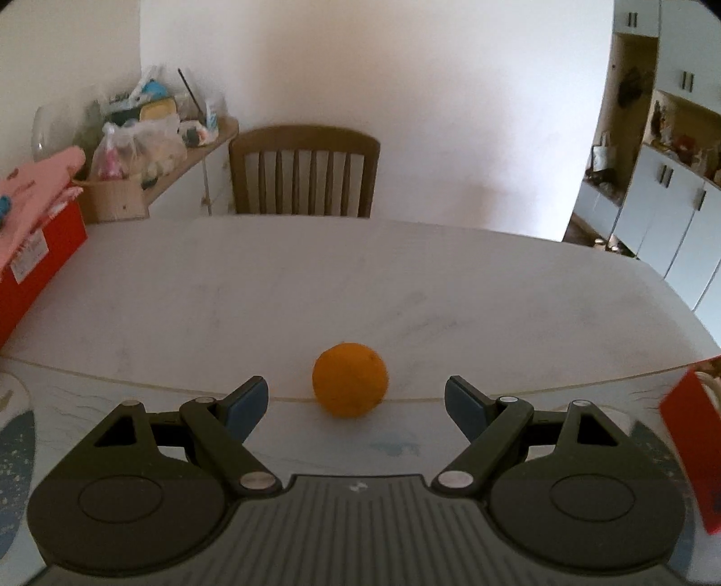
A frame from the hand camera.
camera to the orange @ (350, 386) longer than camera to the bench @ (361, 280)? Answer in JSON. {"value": false}
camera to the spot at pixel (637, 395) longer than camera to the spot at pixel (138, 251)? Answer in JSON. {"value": false}
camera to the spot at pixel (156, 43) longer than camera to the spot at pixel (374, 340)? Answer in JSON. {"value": true}
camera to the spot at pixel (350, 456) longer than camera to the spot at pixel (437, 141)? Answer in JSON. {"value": false}
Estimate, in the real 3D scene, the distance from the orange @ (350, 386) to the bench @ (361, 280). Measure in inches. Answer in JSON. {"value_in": 6.9}
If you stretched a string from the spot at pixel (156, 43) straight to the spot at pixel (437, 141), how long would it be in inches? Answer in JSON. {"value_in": 39.1}
